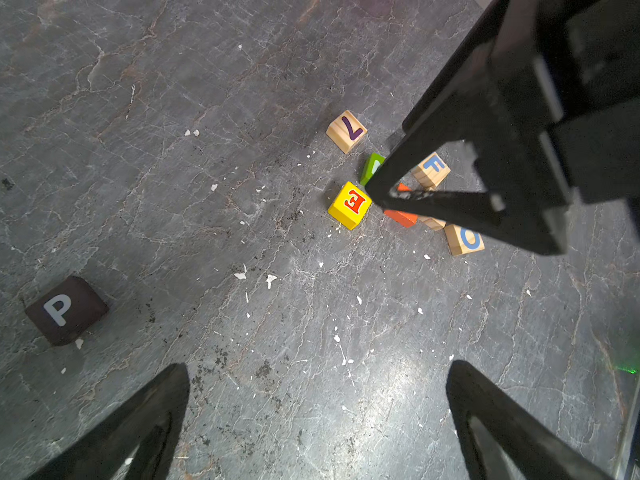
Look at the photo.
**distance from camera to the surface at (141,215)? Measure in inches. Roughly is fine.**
Roughly 8 in.

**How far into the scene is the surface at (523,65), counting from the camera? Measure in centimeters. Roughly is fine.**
That's 6 cm.

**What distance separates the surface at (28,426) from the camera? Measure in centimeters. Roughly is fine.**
The depth is 17 cm.

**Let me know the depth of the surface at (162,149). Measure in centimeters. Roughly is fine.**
Maybe 23 cm.

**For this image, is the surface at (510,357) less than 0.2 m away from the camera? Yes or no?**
no

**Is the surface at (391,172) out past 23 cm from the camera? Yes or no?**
no

